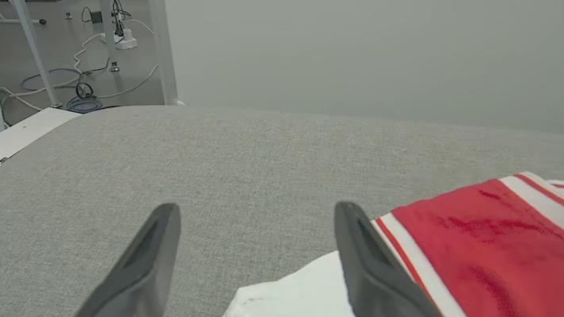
Between the spot at pixel (13, 222) and the spot at pixel (215, 315), the lens is nearest to the spot at pixel (215, 315).
The spot at pixel (341, 79) lies at roughly 0.64 m from the camera.
distance from the spot at pixel (212, 191) to the spot at pixel (13, 222) is roughly 0.15 m
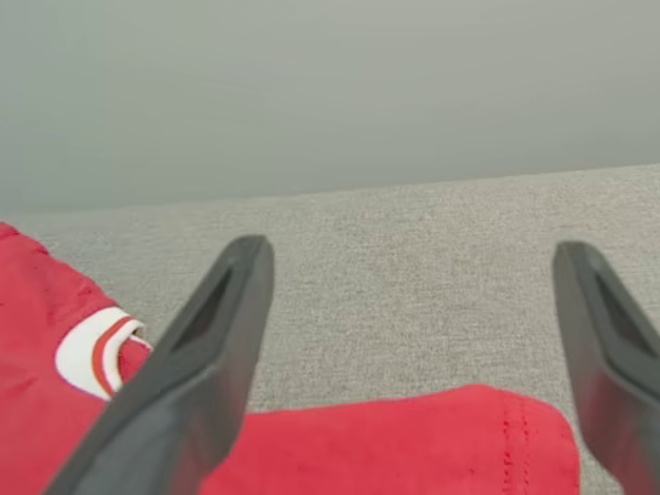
Between the spot at pixel (646, 52) and the spot at pixel (652, 394), the lens is nearest to the spot at pixel (652, 394).
The spot at pixel (291, 113) lies at roughly 0.63 m from the camera.
distance from the spot at pixel (291, 113) to the spot at pixel (36, 271) is roughly 0.38 m
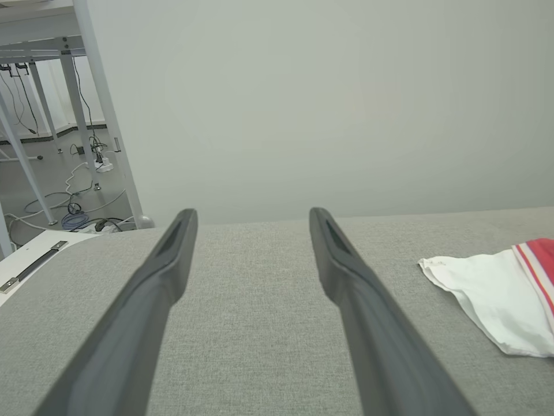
Between the spot at pixel (399, 57) and the spot at pixel (18, 106), the lens is nearest to the spot at pixel (399, 57).
The spot at pixel (474, 129) lies at roughly 0.64 m from the camera.
distance from the spot at pixel (18, 106) to the spot at pixel (63, 286) is roughly 2.69 m
